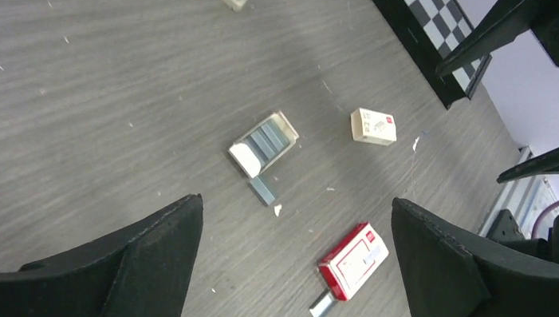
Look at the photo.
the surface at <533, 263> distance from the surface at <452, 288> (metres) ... 0.02
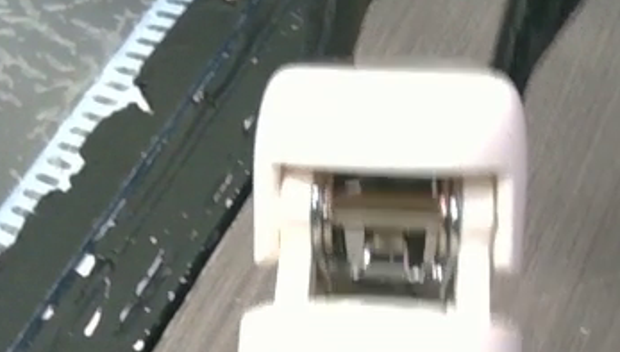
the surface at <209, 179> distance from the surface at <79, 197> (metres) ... 0.07
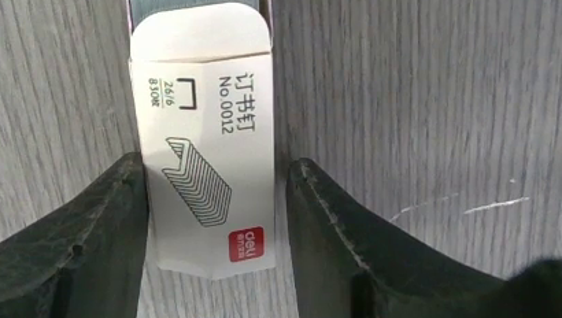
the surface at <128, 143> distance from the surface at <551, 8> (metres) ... 0.11
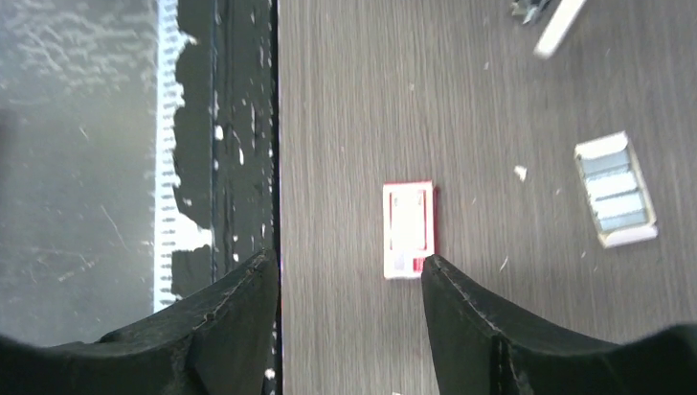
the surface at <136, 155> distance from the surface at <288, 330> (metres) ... 0.23
